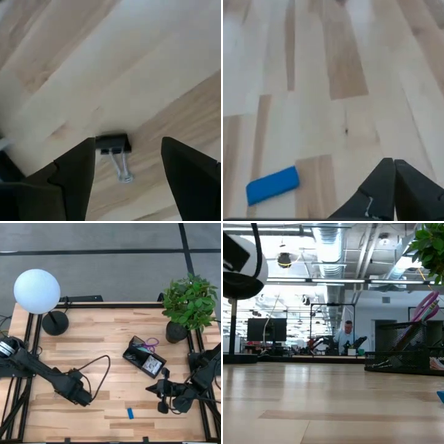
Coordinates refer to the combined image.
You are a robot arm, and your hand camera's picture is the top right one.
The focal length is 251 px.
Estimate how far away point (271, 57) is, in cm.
35.7
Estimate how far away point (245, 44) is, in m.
0.378
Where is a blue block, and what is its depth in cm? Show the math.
Position in the image: (272, 185)
Endpoints: (247, 195), (298, 175)
Size in pixels = √((298 - 247)² + (195 - 175)²) = 55 px
True size ≈ 4.9 cm
Distance from the camera = focal length · true size / size in pixels = 251 · 4.9 / 55 = 22.4 cm
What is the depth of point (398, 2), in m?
0.439
